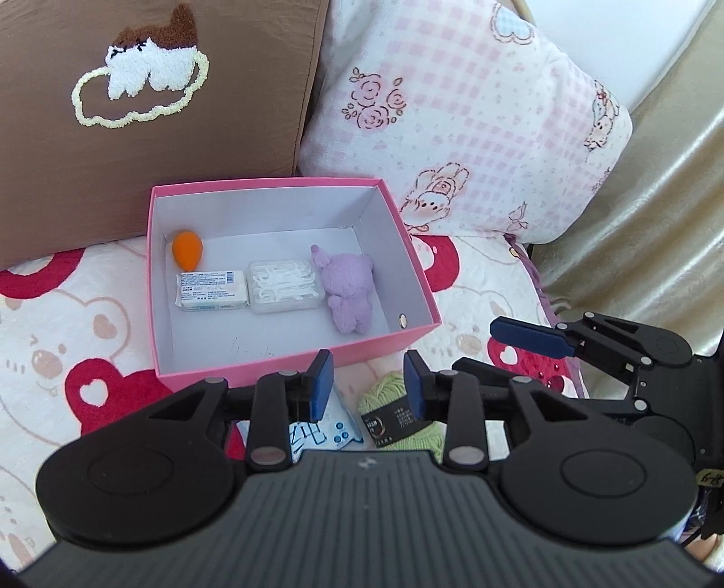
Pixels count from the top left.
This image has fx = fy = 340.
real distance the orange sponge located at (187, 250) to the blue-and-white packet located at (324, 432) = 26.5 centimetres
nearer item, the pink box located at (290, 358) vs the orange sponge located at (187, 250) = the pink box
3D dist the purple plush located at (349, 292) to the printed white pack located at (211, 291) = 16.5 centimetres
depth at the purple plush located at (349, 292) = 41.3 centimetres
point-to-point distance the pink box located at (290, 358)–the green yarn skein located at (401, 419) = 13.9 centimetres
the blue-and-white packet located at (324, 432) camera distance = 34.2 centimetres
